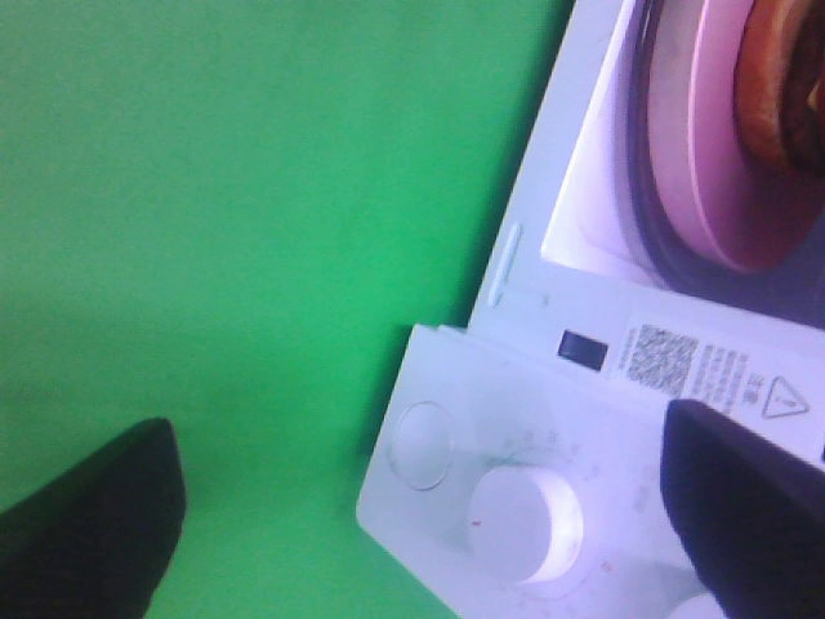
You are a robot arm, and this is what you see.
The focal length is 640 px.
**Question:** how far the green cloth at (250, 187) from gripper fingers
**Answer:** 146 millimetres

